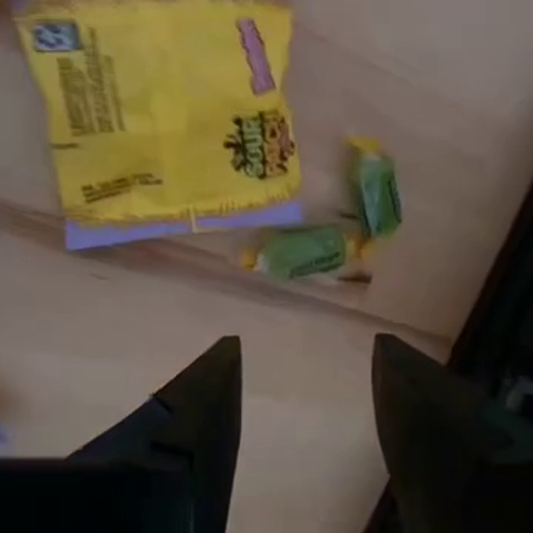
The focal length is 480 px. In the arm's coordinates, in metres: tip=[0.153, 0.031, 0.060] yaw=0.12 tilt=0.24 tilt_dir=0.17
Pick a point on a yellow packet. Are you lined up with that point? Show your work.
Yellow packet: pixel (163, 120)
Spot straight below the gripper: (235, 255)
Offset right in the picture: about -0.024 m
Offset up in the picture: about 0.047 m
Picture right, in the arm's axes = (cos(yaw), sin(yaw)) = (cos(0.12), sin(0.12)) = (0.993, 0.120)
Picture up, in the arm's axes = (-sin(yaw), cos(yaw)) = (-0.120, 0.993)
Move = offset right * picture right + offset up * picture up = -0.024 * (0.993, 0.120) + 0.047 * (-0.120, 0.993) = (-0.029, 0.044) m
Target = tip + move = (0.153, 0.031) + (-0.029, 0.044) = (0.124, 0.075) m
Length of the move = sqrt((-0.029)^2 + 0.044^2) = 0.053 m
Lined up (within 0.02 m)? 0.053 >= 0.02, so no
